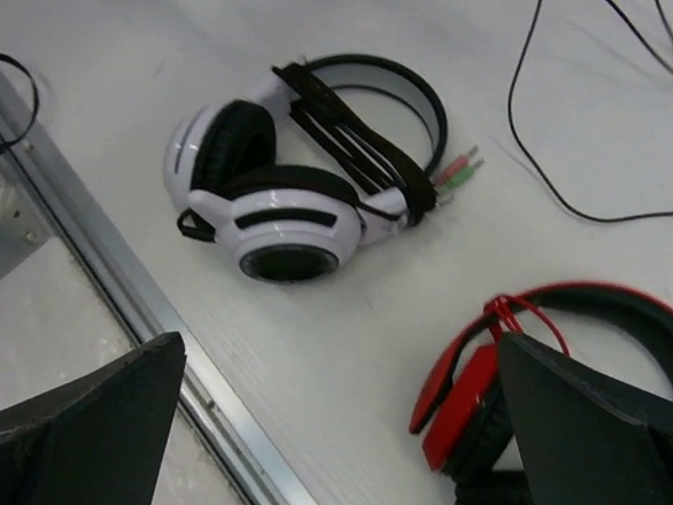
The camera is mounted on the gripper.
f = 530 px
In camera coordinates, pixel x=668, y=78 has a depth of 40 cm.
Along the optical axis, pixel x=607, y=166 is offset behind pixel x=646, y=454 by 31 cm.
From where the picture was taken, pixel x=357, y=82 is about 43 cm away.
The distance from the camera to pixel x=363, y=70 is 42 cm.
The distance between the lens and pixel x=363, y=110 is 43 cm.
